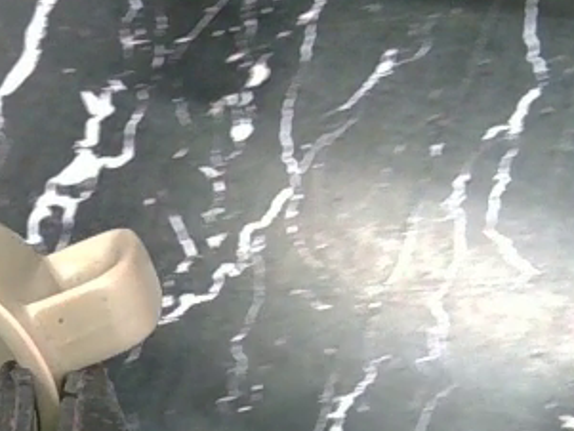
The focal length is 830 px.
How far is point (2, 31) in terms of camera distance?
12.92 inches

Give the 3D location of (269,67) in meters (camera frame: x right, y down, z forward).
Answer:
(-0.008, -0.055, 0.321)

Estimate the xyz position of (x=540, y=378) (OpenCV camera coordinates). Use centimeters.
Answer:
(8.3, 5.6, 30.0)

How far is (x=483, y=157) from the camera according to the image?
31.3 centimetres

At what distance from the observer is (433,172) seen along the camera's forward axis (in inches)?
12.31

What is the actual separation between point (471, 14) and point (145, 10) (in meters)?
0.119

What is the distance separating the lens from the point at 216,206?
314 millimetres

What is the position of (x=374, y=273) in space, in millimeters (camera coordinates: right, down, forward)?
(30, 21, 307)

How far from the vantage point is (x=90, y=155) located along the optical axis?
319 millimetres

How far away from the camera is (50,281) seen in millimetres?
137

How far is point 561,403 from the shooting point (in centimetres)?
29.9

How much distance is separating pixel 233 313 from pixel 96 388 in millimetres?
183

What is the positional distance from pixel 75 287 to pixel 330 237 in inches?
7.18

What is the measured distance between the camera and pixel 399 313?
30.5 centimetres

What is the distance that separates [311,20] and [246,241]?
8.6cm

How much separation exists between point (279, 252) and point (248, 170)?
1.29 inches

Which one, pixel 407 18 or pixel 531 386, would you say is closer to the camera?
pixel 531 386

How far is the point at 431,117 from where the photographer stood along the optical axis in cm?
31.6

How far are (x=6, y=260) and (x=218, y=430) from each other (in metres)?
0.182

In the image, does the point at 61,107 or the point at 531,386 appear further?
the point at 61,107
